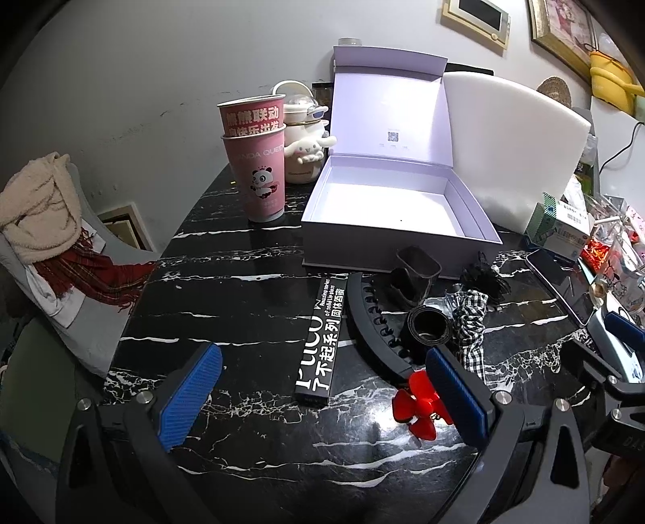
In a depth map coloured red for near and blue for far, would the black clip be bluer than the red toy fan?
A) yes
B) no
A
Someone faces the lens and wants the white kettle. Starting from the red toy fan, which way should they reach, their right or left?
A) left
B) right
B
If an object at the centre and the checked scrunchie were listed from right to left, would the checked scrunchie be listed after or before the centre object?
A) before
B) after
A
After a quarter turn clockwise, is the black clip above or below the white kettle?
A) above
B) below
B
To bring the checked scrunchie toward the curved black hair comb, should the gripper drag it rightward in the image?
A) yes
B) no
B
